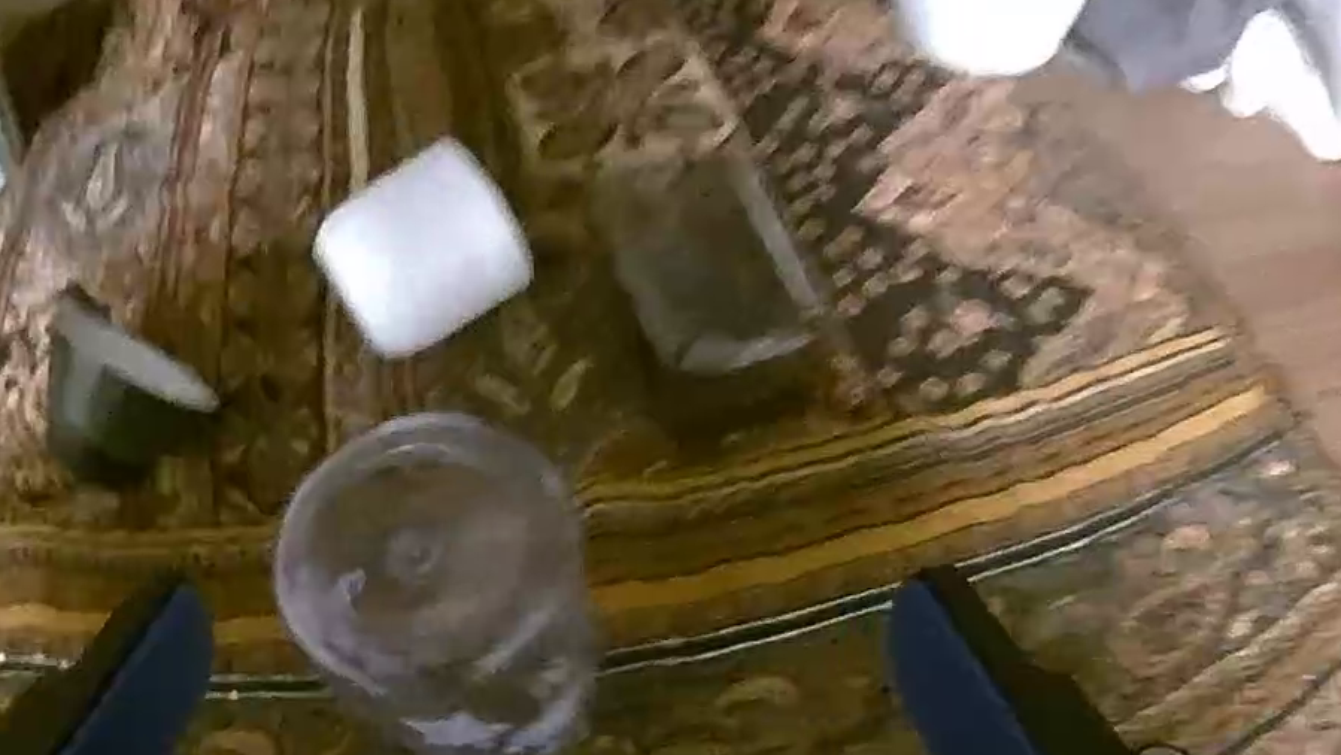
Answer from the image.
If the dark green cup at (x=117, y=390) started tipping sideways toward the white cup at (x=421, y=245), which side of the dark green cup at (x=117, y=390), right or left as the camera sees it, would need a brace? Answer in JSON.
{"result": "right"}
Viewed upside down, would the dark green cup at (x=117, y=390) look higher in the photo than the white cup at (x=421, y=245)? Answer in JSON.
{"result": "yes"}
In which direction, rightward or leftward from the camera, would a sideways sweep of the white cup at (x=421, y=245) bring it into contact with the dark green cup at (x=117, y=390)? Answer in JSON.
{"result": "leftward"}
